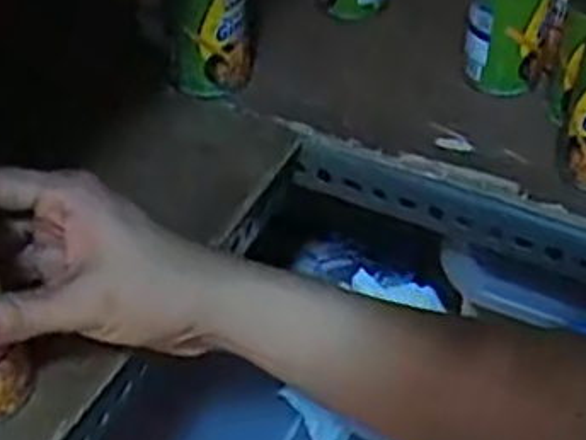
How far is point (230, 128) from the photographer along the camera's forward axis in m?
0.630

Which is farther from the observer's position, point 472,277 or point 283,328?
point 472,277

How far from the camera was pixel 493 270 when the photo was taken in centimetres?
59.9

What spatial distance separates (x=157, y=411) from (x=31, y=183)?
29.6 centimetres

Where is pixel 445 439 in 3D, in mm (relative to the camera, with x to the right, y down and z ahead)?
(67, 97, 420)

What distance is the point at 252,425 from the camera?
0.681m

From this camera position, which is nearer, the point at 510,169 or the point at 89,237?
the point at 89,237

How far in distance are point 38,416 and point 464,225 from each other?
26.5 cm

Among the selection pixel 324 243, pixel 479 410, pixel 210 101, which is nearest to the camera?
pixel 479 410

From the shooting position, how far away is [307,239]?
818 millimetres

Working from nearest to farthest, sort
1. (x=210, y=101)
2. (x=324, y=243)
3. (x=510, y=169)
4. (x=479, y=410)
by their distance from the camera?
(x=479, y=410)
(x=510, y=169)
(x=210, y=101)
(x=324, y=243)

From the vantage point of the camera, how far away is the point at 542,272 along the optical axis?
573 millimetres

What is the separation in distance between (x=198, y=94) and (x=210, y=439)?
0.240m

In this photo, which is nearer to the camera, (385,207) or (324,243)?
(385,207)

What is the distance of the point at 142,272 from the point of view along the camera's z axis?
41.2 cm

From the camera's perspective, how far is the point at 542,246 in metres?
0.557

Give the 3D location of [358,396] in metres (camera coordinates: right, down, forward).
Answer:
(0.029, 0.079, 0.427)

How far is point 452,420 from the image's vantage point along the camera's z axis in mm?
414

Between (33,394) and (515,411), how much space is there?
225 millimetres

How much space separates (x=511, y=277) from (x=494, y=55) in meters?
0.138

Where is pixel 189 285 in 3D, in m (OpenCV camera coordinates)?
(-0.044, 0.028, 0.416)

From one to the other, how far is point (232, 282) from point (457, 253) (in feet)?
0.756

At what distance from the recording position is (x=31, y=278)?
46.5cm
